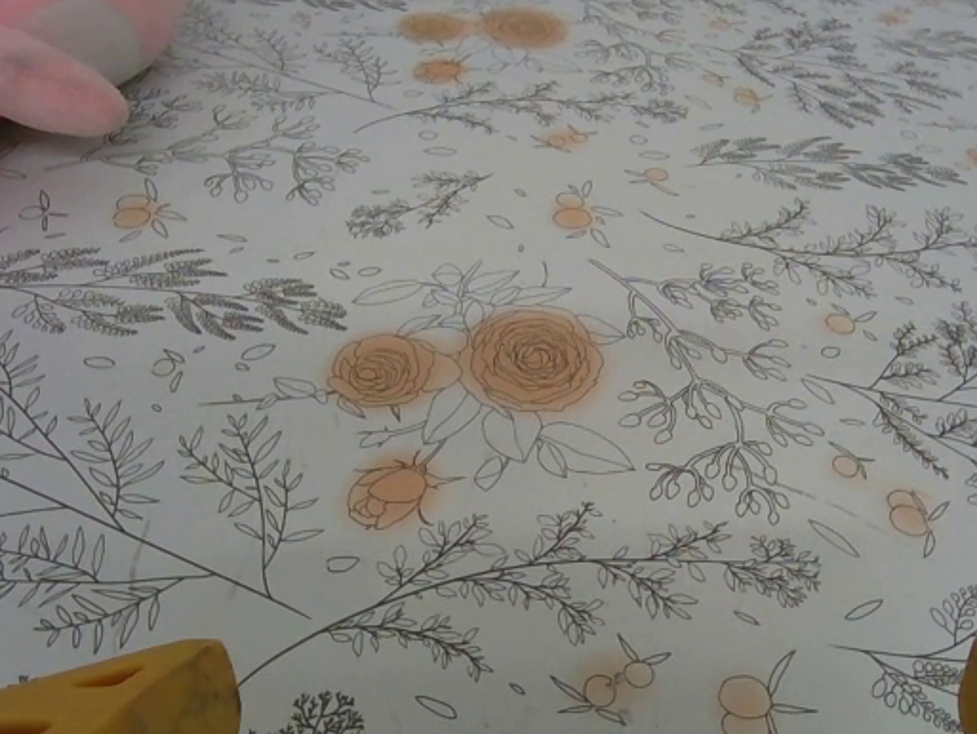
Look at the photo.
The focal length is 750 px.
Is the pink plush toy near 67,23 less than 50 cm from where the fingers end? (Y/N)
Y
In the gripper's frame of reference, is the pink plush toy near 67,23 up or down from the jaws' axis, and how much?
up 7.7 cm
